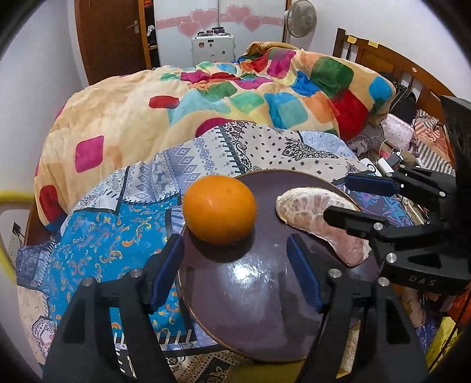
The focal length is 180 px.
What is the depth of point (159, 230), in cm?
17.6
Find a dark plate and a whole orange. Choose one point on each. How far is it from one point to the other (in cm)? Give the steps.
Dark plate: pixel (265, 309), depth ≈ 12.7 cm
Whole orange: pixel (219, 209), depth ≈ 13.5 cm
Offset in the image plane ≈ 9.4 cm
Depth offset = 13.5 − 12.7 = 0.8 cm
Straight-line distance = √(offset in the image plane² + depth offset²) = √(9.4² + 0.8²) = 9.4 cm
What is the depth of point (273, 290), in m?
0.14
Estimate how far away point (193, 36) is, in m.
1.23
